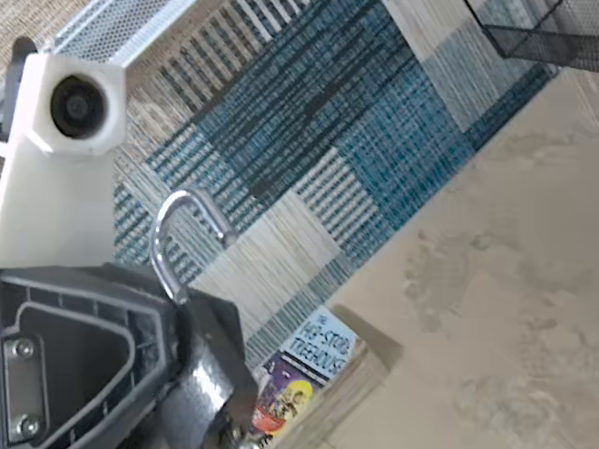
distance camera the point at (352, 366)
Use millimetres. Answer: Approx. 576 millimetres.
distance camera the point at (477, 356)
Use millimetres. Answer: Approx. 540 millimetres.
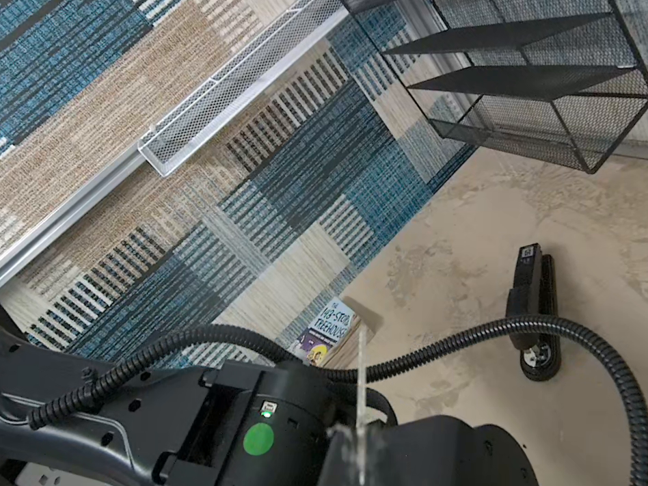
distance camera the point at (409, 122)
Use millimetres. Answer: Approx. 868 millimetres.
distance camera the point at (439, 181)
Use millimetres. Answer: Approx. 923 millimetres.
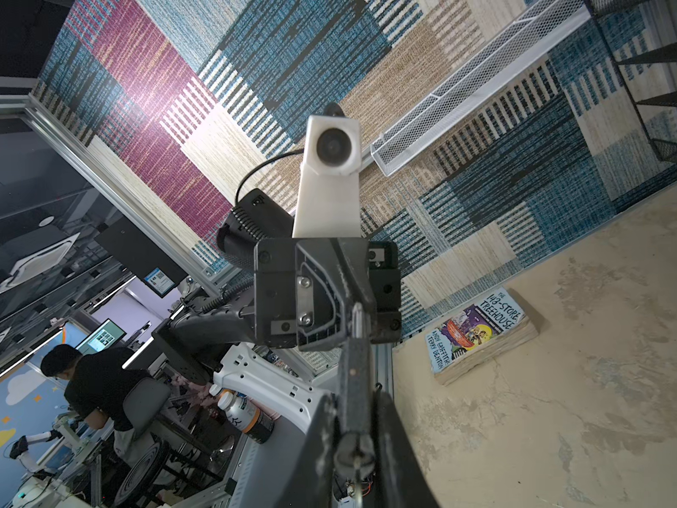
distance camera the point at (615, 243)
Use millimetres. Answer: Approx. 488 millimetres.
distance camera the point at (165, 237)
Use millimetres. Answer: Approx. 733 millimetres.
